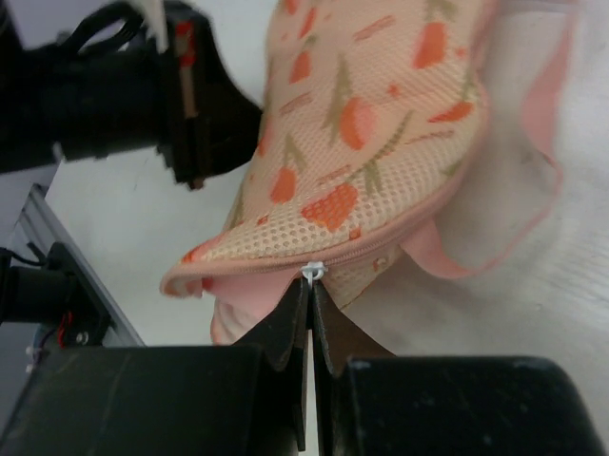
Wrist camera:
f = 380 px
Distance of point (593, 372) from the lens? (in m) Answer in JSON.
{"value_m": 0.16}
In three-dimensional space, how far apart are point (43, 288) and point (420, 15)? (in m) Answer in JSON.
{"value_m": 0.45}
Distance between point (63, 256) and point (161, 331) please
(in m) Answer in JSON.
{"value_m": 0.25}
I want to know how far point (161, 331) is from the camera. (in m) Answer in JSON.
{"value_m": 0.35}
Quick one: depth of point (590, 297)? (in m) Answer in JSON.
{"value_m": 0.17}
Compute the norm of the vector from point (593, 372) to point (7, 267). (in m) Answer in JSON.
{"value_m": 0.50}
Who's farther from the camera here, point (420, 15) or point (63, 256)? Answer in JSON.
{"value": "point (63, 256)"}
